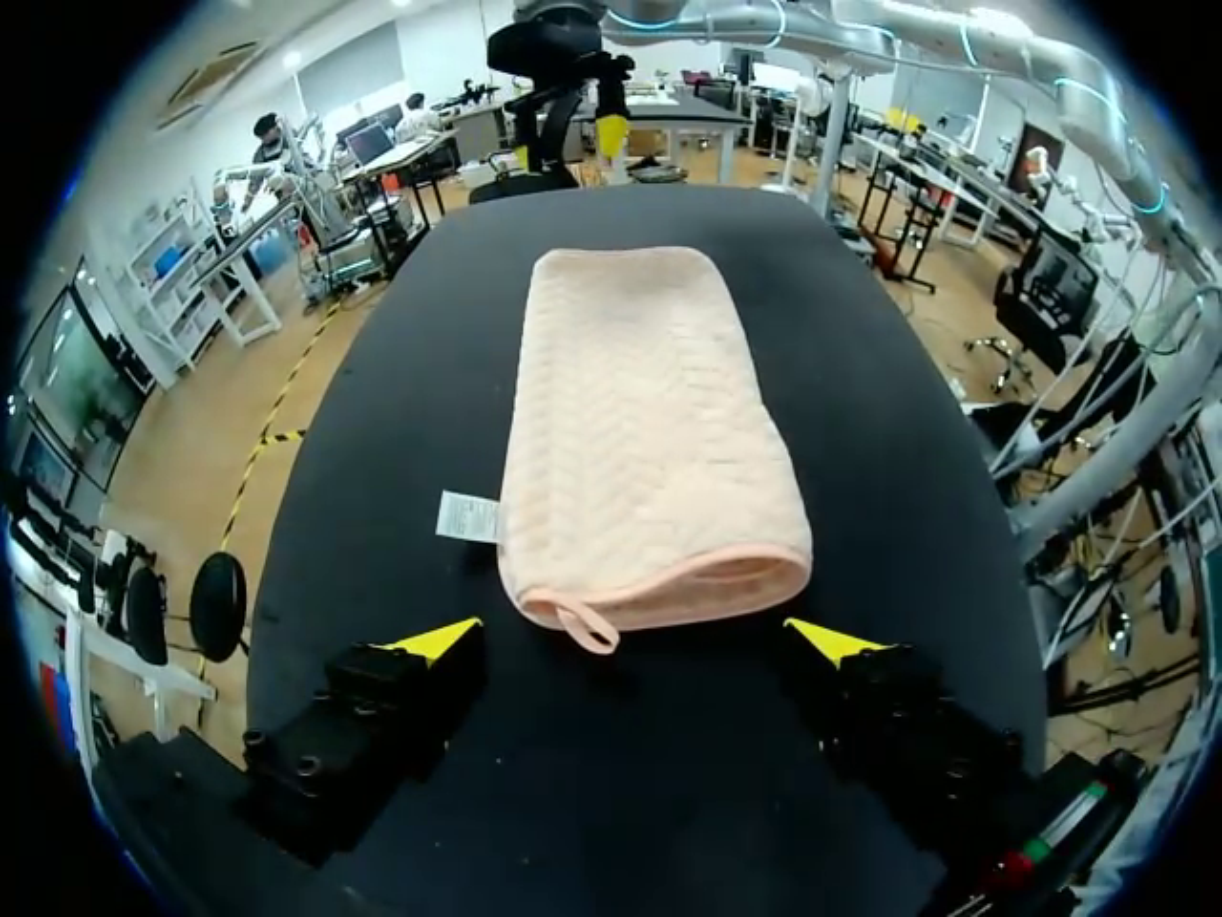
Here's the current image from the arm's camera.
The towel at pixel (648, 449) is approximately 7 inches in width.
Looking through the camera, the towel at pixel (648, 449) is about 9 inches away.
